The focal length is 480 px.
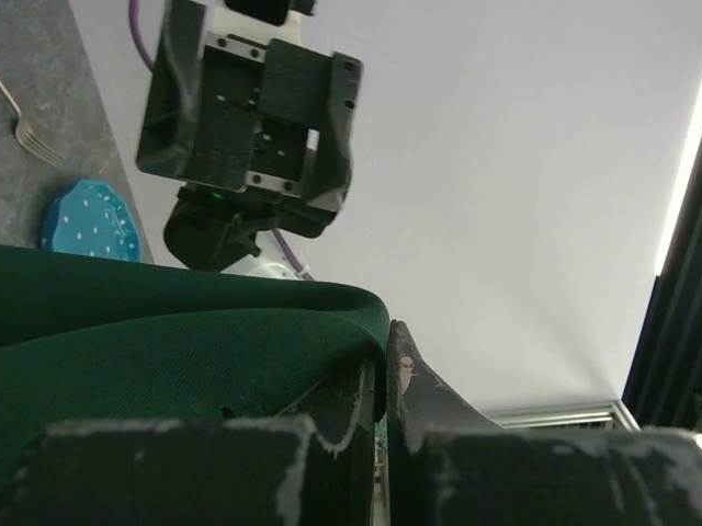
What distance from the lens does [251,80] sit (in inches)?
12.17

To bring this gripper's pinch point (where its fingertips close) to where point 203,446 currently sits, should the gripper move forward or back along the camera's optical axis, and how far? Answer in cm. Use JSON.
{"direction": "back", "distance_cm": 11.6}

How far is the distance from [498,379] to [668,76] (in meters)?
0.662

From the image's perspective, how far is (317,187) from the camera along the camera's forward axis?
27.0 cm

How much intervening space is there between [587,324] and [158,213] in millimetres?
849

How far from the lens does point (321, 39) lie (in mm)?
694

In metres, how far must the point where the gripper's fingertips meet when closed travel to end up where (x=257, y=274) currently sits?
0.303

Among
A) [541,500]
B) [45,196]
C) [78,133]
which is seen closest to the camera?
[541,500]

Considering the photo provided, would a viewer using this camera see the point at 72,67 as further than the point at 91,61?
No

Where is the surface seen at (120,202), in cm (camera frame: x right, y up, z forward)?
(-32.0, 8.5, 68.5)

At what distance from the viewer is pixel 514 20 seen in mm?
672

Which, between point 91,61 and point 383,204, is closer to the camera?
point 91,61

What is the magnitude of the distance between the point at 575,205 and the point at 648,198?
0.442 ft

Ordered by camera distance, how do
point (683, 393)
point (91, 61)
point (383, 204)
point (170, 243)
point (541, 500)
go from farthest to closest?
point (683, 393) → point (383, 204) → point (91, 61) → point (170, 243) → point (541, 500)

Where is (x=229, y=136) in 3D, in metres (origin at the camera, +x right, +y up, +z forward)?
(-0.073, 0.077, 0.293)

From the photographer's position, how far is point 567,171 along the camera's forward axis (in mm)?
781

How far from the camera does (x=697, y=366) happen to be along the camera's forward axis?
2376mm

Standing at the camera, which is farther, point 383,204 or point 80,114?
point 383,204

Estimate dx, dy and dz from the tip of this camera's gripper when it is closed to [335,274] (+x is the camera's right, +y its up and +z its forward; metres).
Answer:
(-0.038, -0.002, 0.741)

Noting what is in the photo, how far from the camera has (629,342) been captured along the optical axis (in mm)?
976

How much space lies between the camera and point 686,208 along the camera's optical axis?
7.312 feet

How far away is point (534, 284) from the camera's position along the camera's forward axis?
2.943 ft

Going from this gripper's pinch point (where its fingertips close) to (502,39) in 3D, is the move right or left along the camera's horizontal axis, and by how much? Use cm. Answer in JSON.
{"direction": "right", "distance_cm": 21.6}

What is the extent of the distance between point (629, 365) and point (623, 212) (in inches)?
15.63

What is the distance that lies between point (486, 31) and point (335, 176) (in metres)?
0.559

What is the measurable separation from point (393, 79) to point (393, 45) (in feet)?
0.156

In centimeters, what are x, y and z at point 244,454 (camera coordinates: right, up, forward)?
(-0.7, -1.3, 3.2)
